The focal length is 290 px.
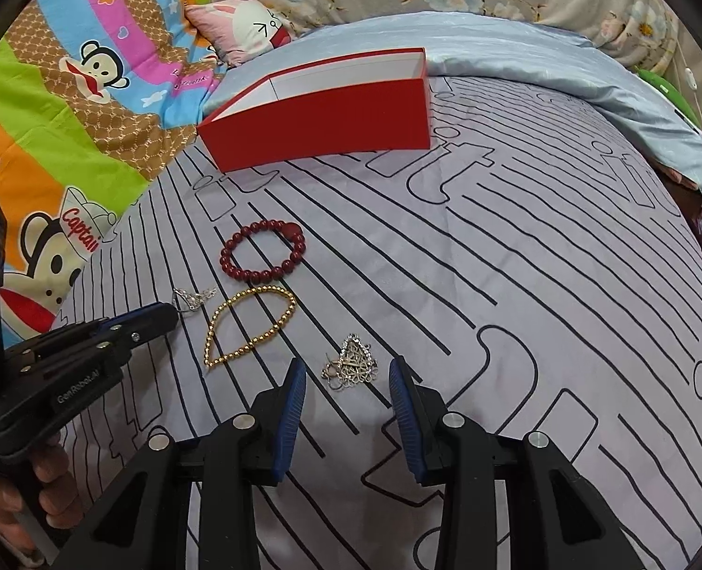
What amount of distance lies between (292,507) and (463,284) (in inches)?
5.46

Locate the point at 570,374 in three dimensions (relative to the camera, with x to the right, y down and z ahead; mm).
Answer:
(104, 41, 103)

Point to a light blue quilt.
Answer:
(555, 60)

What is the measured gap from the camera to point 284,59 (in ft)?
1.765

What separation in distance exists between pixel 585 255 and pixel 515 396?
0.102m

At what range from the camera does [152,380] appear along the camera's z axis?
0.498 ft

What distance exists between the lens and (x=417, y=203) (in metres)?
0.187

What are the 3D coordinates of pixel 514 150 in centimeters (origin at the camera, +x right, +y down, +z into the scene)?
(14.2, -11.9, 20.4)

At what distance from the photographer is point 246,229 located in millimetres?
207

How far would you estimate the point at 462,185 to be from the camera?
0.189 meters

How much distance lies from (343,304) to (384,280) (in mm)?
26

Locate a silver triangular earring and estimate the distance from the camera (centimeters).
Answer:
(351, 364), 13.5 centimeters

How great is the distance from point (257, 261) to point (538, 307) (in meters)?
0.174

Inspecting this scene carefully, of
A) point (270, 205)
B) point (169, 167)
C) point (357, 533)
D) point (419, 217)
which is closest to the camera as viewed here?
point (357, 533)

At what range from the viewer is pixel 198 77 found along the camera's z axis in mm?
510

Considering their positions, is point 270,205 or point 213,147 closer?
point 270,205

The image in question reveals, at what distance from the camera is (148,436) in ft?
0.416

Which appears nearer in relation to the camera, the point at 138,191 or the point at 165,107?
the point at 138,191

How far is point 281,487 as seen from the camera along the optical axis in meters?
0.104

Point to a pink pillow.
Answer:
[247, 23]
